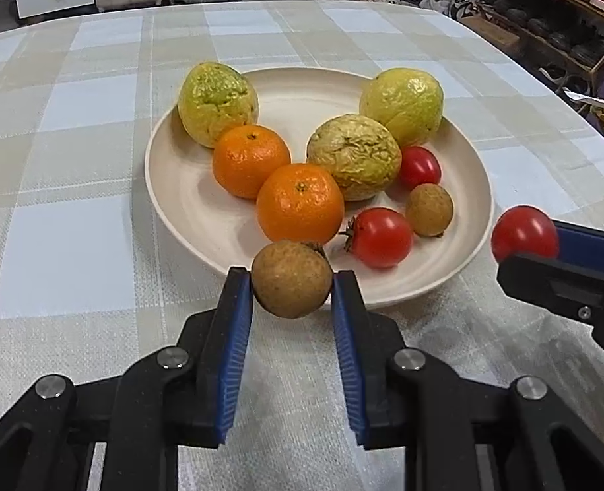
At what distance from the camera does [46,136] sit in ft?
0.920

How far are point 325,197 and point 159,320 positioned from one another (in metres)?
0.109

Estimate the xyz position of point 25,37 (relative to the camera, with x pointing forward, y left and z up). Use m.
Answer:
(0.401, 0.379, 0.264)

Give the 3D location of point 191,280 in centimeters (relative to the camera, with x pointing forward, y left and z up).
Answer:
(22.0, 6.1, -2.1)

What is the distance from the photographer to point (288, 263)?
0.126m

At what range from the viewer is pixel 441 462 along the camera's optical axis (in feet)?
0.185

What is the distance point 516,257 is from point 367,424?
0.321ft

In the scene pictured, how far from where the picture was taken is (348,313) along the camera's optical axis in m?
0.104

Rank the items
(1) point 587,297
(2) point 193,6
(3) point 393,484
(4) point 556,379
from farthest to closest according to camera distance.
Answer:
1. (2) point 193,6
2. (4) point 556,379
3. (3) point 393,484
4. (1) point 587,297

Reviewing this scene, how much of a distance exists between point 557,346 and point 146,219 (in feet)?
0.886

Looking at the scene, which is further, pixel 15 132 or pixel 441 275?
pixel 15 132

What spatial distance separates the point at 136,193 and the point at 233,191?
2.72 inches

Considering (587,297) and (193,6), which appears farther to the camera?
(193,6)

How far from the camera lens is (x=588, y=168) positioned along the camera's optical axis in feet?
1.115

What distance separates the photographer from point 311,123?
315mm

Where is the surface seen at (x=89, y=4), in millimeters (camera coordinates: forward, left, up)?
(1550, 1069, 1152)

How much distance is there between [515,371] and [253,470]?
0.485 ft

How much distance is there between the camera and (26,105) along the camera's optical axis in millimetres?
304

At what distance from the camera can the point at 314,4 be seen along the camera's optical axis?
52.8cm

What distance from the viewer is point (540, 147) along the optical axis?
1.152 ft

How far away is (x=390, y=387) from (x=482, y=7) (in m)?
2.238

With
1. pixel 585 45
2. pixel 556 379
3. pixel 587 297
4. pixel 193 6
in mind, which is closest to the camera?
pixel 587 297

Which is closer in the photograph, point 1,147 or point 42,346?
point 42,346
